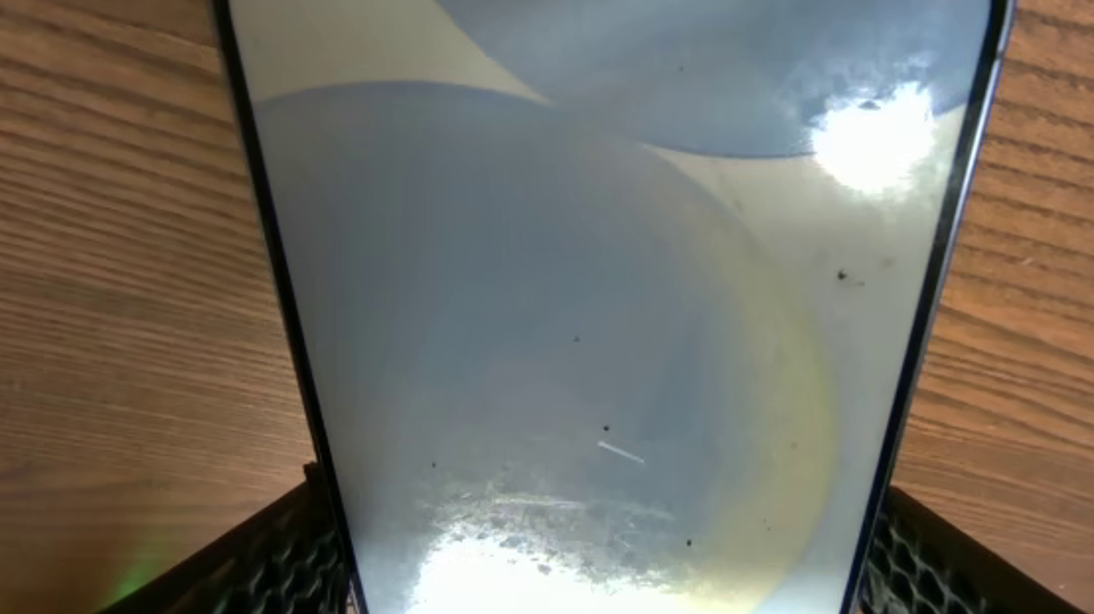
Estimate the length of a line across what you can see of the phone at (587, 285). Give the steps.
True size ≈ 7.5 cm
Edges: (277, 285), (940, 285)
Apparent size = 940 − 277 = 663 px
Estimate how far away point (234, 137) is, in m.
0.13
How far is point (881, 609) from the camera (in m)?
0.09
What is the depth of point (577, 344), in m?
0.07
